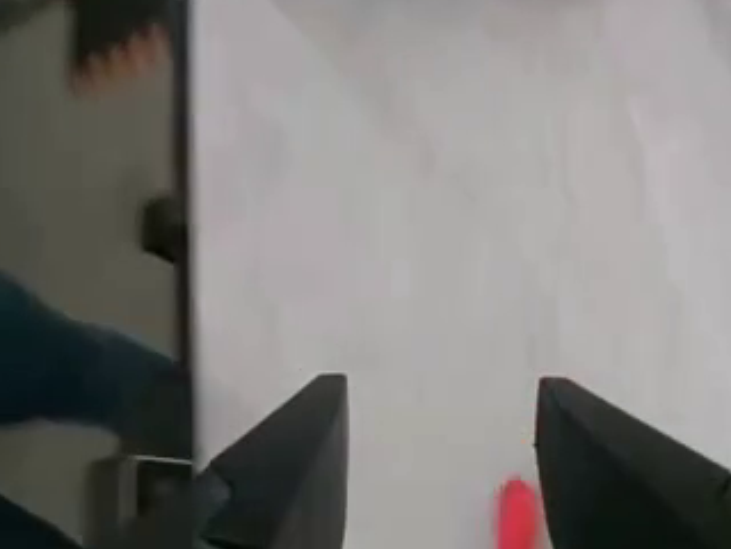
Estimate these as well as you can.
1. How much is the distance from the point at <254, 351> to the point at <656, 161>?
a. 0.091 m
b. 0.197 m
b. 0.197 m
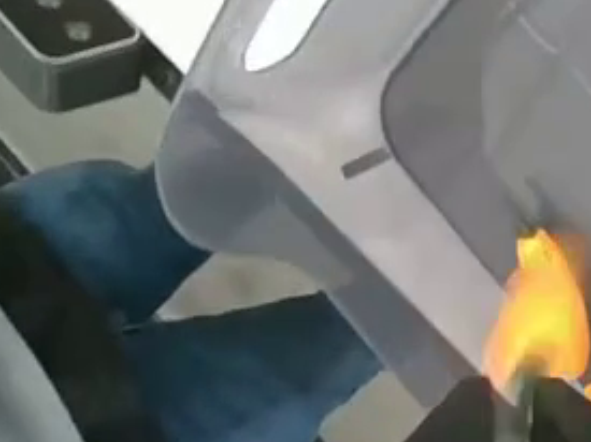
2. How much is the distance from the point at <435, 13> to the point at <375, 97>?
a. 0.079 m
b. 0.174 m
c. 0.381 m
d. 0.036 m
d. 0.036 m
